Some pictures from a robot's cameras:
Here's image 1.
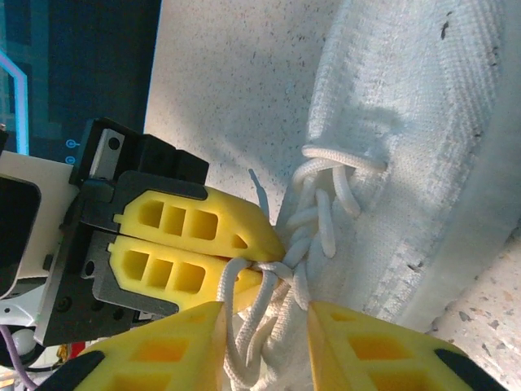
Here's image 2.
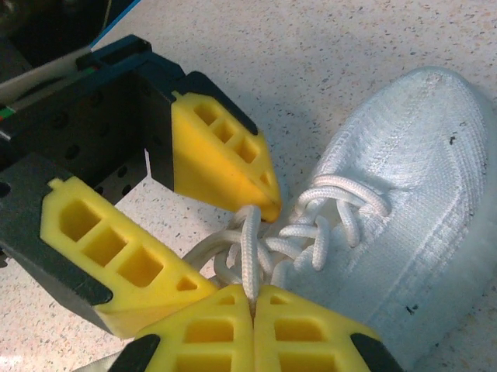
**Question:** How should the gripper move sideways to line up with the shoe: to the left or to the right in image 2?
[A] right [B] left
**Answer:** A

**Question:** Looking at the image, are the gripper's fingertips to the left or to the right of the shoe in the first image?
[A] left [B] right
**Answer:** A

